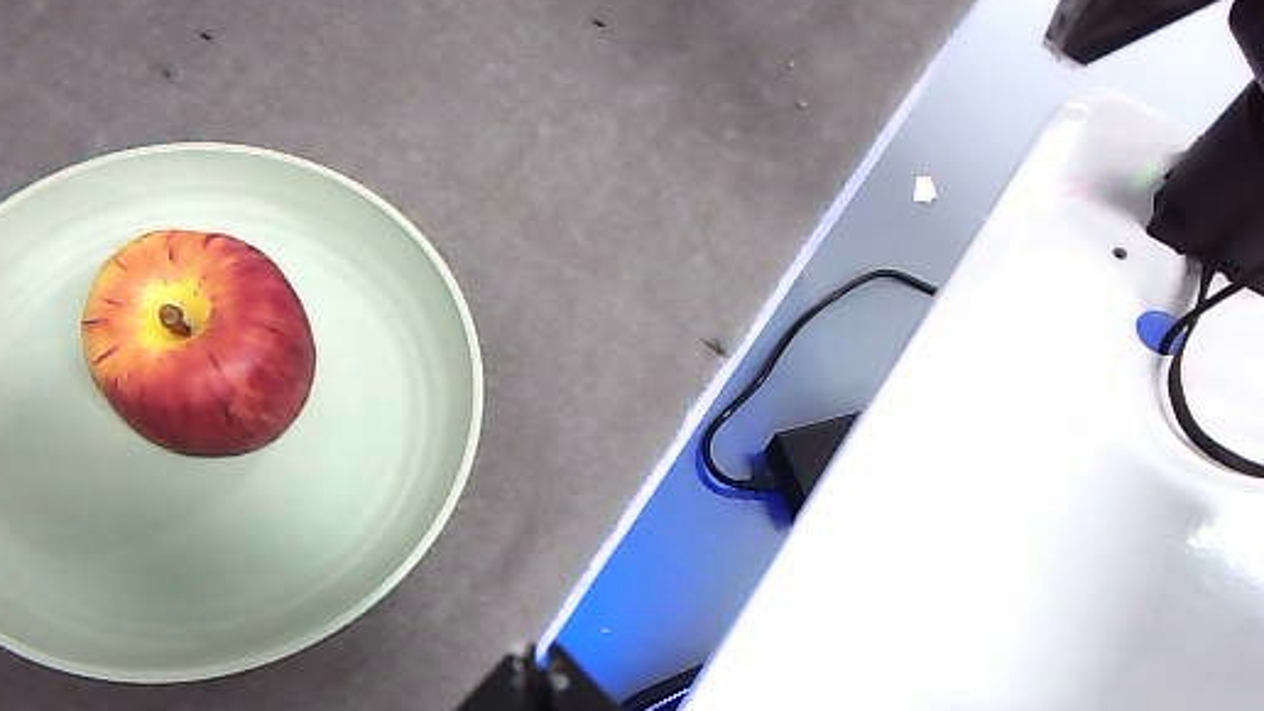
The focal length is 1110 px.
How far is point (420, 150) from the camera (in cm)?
45.3
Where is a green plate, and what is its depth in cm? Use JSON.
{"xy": [113, 555], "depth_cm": 37.6}
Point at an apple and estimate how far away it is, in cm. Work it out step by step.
Position in the image: (194, 332)
Edge pixels: (84, 343), (312, 343)
Size in the image = 312 - 84 = 228 px
Real size ~ 7.3 cm
Depth = focal length * real size / size in the image = 1110 * 7.3 / 228 = 35.5 cm
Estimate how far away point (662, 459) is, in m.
0.411
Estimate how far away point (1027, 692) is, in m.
0.381
